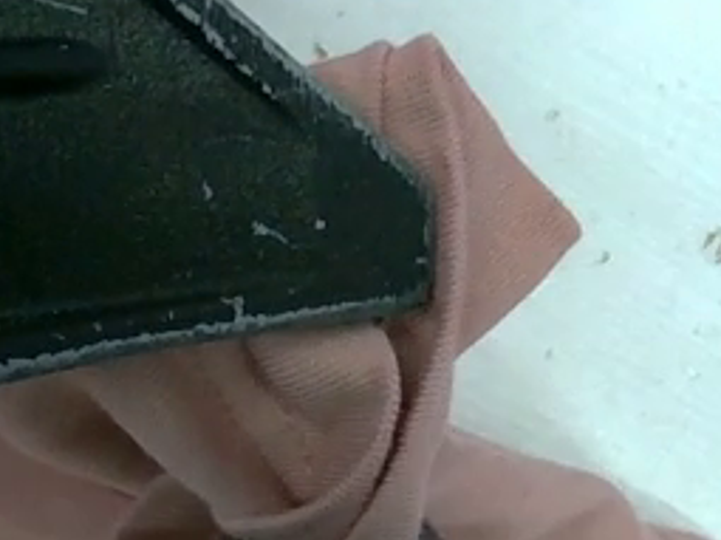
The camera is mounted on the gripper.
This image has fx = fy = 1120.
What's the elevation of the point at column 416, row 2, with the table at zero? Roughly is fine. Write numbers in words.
Zero centimetres
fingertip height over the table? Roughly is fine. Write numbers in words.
Nine centimetres
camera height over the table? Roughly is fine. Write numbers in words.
Twenty-four centimetres
